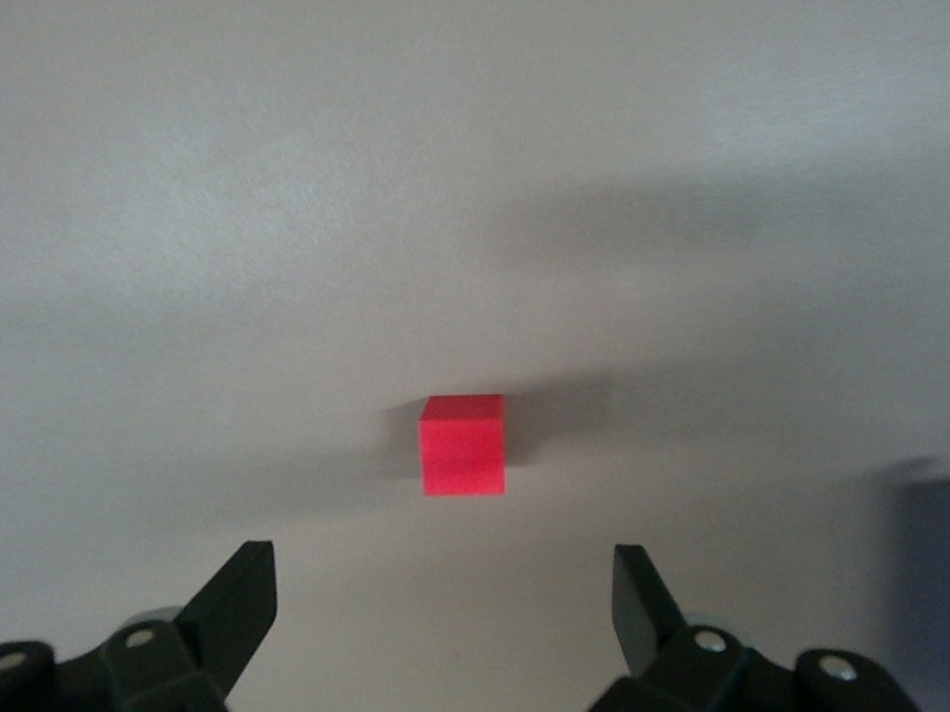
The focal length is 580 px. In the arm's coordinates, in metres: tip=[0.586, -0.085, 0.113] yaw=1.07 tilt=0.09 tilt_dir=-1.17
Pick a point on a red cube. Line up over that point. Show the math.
Red cube: at (460, 426)
Spot straight below the gripper: (463, 488)
Gap right in the picture ≈ 0.000 m
Gap up in the picture ≈ 0.026 m
Picture right, in the arm's axes = (cos(yaw), sin(yaw)) = (cos(1.07), sin(1.07)) = (0.480, 0.877)
Picture up, in the arm's axes = (-sin(yaw), cos(yaw)) = (-0.877, 0.480)
Move = gap right × picture right + gap up × picture up = 0.000 × (0.480, 0.877) + 0.026 × (-0.877, 0.480) = (-0.023, 0.012) m
Target = tip + move = (0.586, -0.085) + (-0.023, 0.012) = (0.563, -0.073) m
Length of the move = √((-0.023)² + 0.012²) = 0.026 m
Already lined up (within 0.02 m)? 0.026 ≥ 0.02, so no
